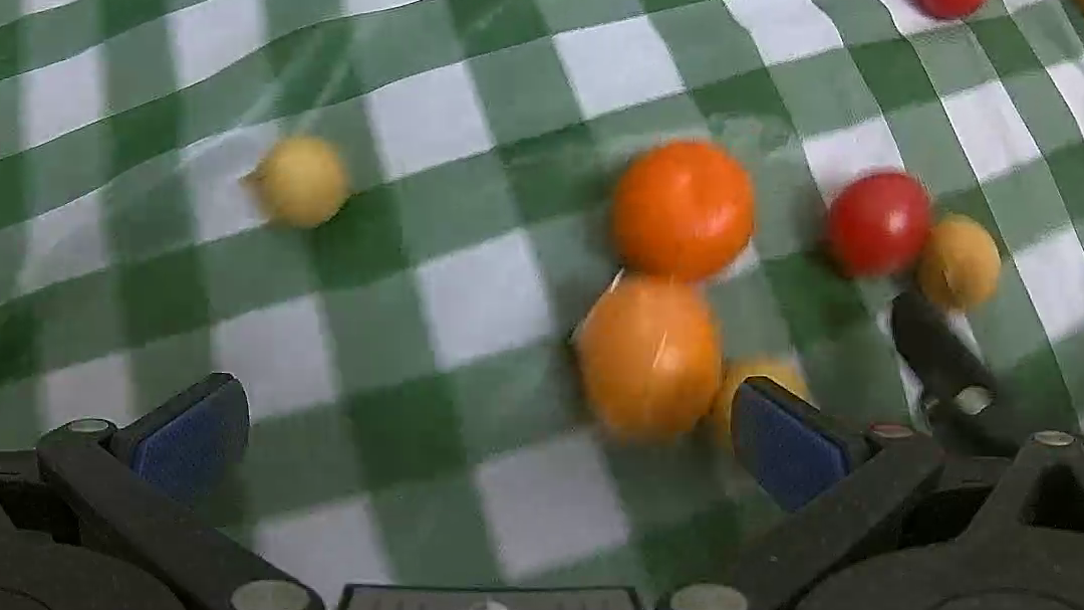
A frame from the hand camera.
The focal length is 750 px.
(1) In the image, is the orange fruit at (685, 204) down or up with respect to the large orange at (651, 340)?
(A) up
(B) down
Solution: A
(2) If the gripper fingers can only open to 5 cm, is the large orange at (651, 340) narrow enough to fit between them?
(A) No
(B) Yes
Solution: B
